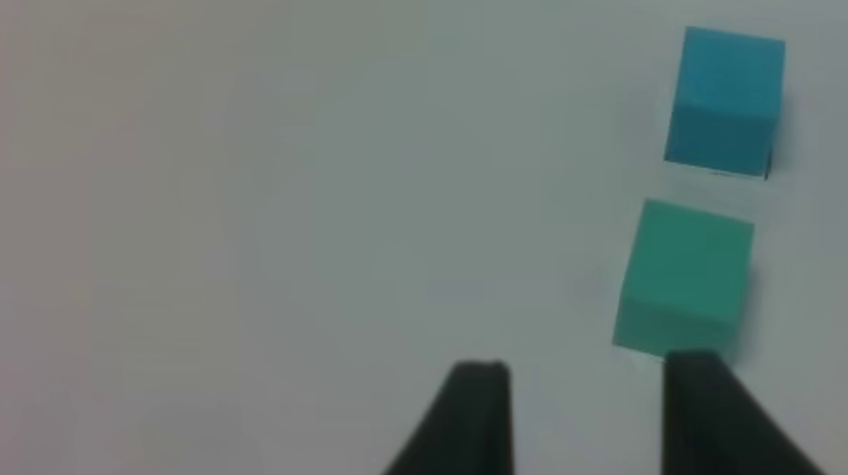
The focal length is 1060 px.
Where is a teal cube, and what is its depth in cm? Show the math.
Pixel: (684, 292)
Edge pixels: (626, 270), (745, 299)
Size in the image = √((745 - 626)² + (299 - 270)²) = 122 px
Real size ≈ 3.9 cm
Depth = focal length × real size / size in the image = 1060 × 3.9 / 122 = 33.9 cm
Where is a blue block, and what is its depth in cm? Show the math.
Pixel: (731, 74)
Edge pixels: (716, 168), (739, 35)
Size in the image = √((739 - 716)² + (168 - 35)²) = 135 px
Real size ≈ 5.2 cm
Depth = focal length × real size / size in the image = 1060 × 5.2 / 135 = 40.8 cm
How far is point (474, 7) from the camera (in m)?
0.462
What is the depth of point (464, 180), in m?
0.405
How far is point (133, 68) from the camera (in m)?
0.432
